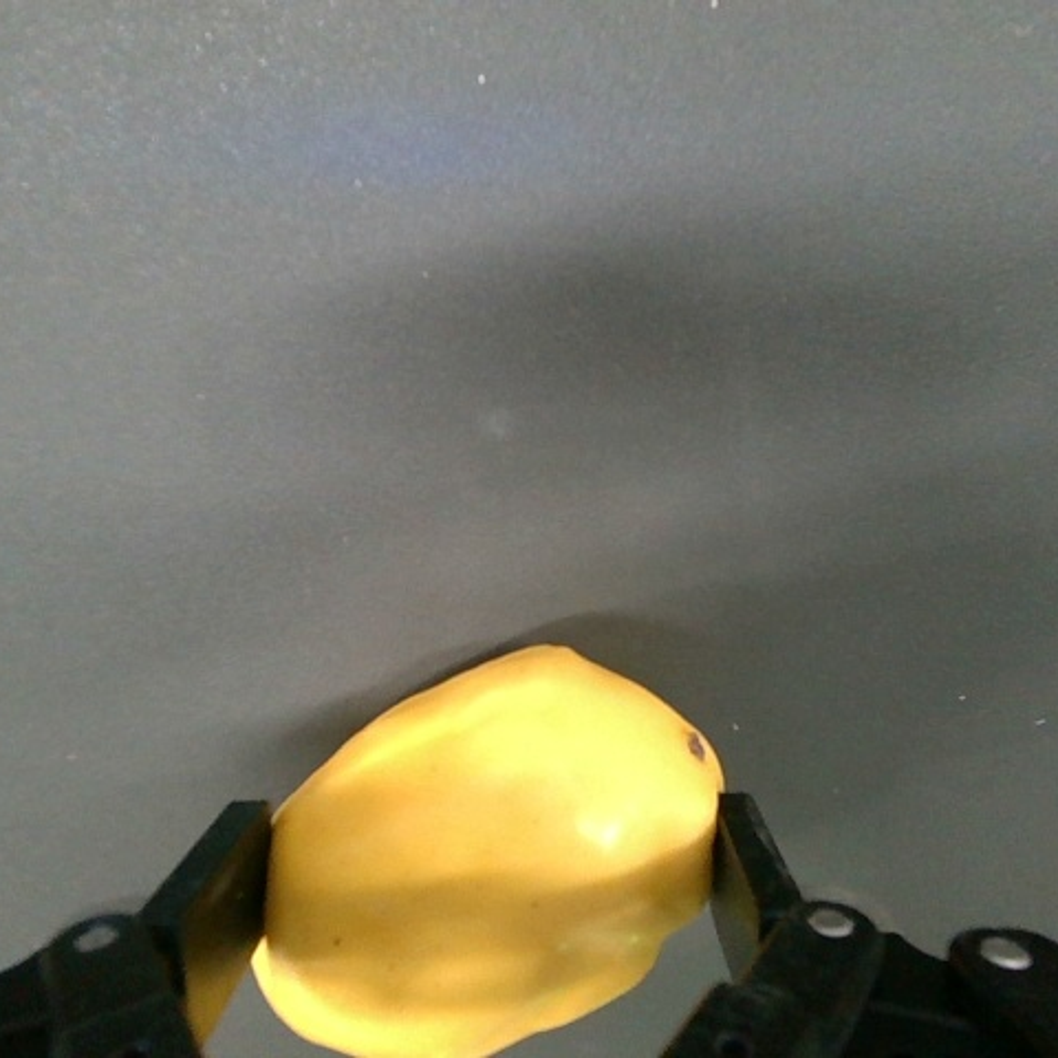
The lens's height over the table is 14 cm.
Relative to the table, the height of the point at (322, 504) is 0 cm.
